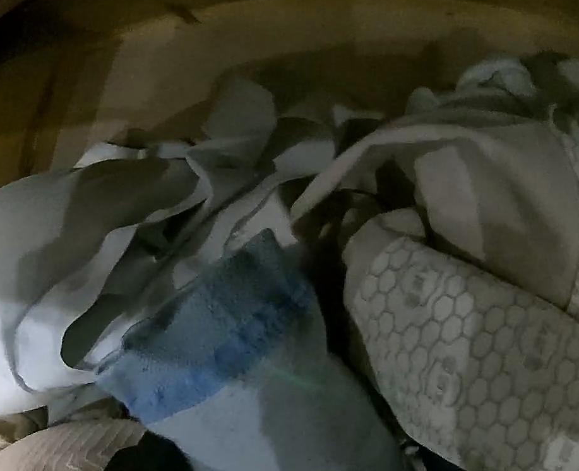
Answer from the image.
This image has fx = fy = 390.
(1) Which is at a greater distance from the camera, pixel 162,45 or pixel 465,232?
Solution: Looks like pixel 162,45.
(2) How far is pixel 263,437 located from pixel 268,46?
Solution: About 180 millimetres.
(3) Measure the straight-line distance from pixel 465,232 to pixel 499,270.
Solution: It's about 11 millimetres.
